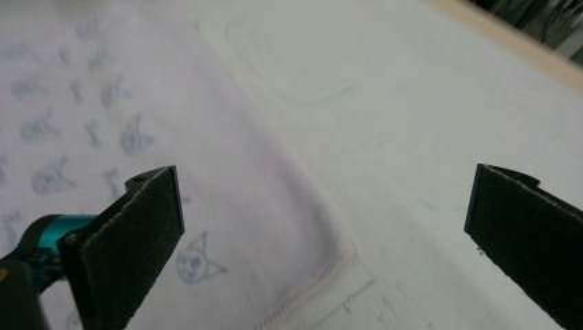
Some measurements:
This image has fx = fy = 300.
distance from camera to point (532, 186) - 3 inches
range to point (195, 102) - 10 inches
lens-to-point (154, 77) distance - 10 inches
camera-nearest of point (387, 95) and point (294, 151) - Point (294, 151)
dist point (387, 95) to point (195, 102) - 6 inches
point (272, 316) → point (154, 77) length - 8 inches
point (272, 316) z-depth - 6 inches
